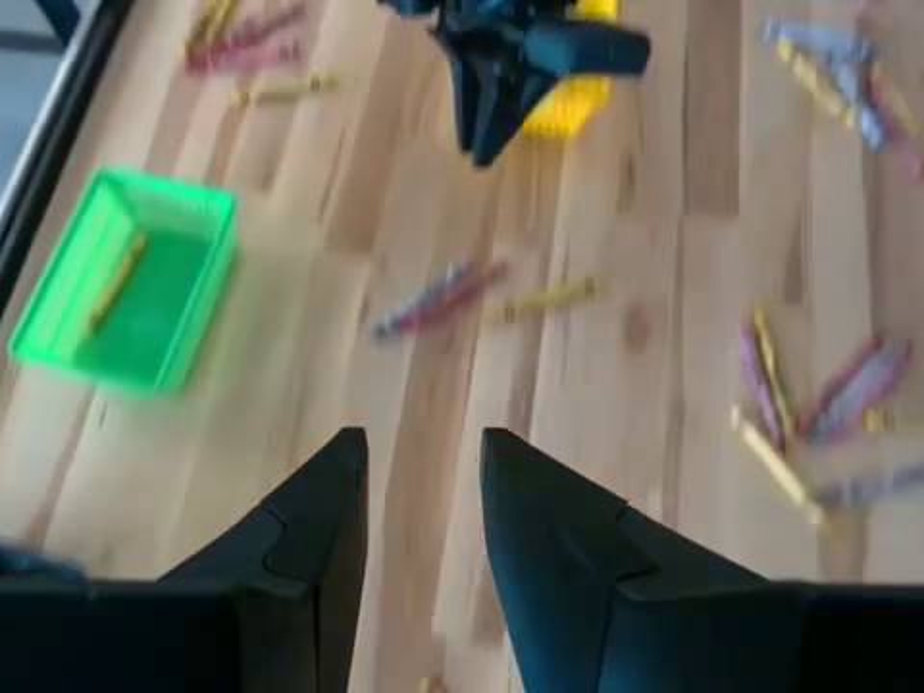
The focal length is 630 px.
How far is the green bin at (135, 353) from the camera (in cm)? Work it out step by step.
Actual size: about 11.6 cm
Edge pixels: (57, 249), (210, 312)
Size in pixels = sqrt((210 - 57)^2 + (312 - 249)^2) = 165 px
Distance from the camera = focal length * actual size / size in pixels = 630 * 11.6 / 165 = 44.3 cm
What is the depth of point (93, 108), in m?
0.543
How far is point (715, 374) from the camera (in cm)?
42.3
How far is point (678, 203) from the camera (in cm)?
46.9
